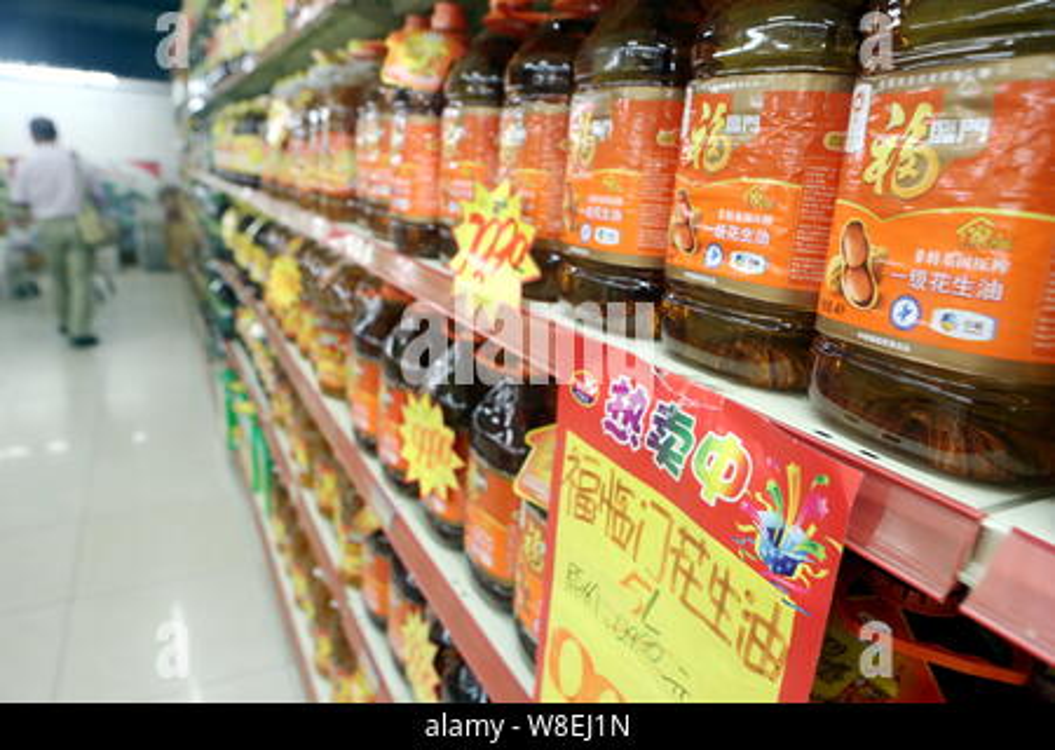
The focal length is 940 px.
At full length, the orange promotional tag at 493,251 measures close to 4.7 in.
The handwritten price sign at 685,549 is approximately 7.9 in in width.
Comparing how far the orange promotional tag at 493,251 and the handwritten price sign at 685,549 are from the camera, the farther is the orange promotional tag.
